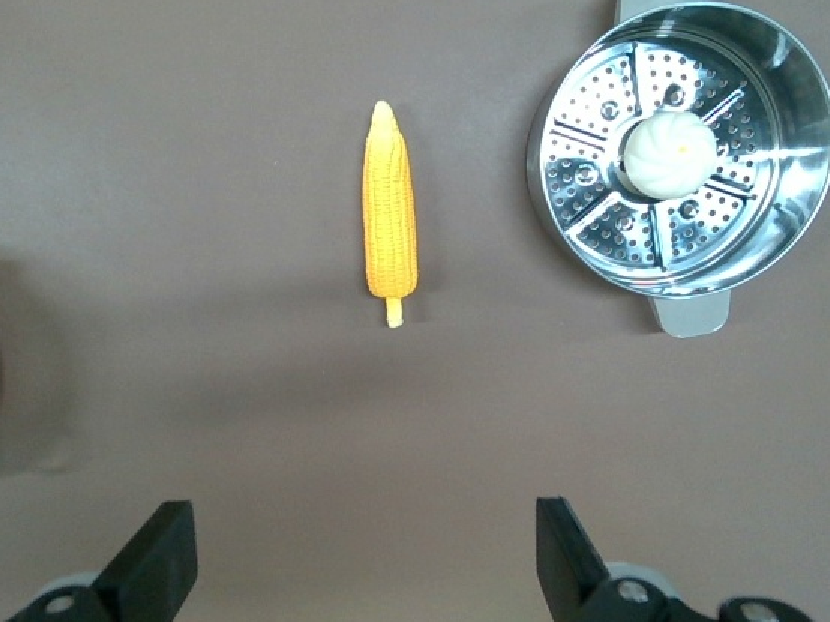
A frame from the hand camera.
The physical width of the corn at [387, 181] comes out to 4.5cm.
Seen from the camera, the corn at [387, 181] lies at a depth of 52.1cm.
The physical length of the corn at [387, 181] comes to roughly 21.0cm.
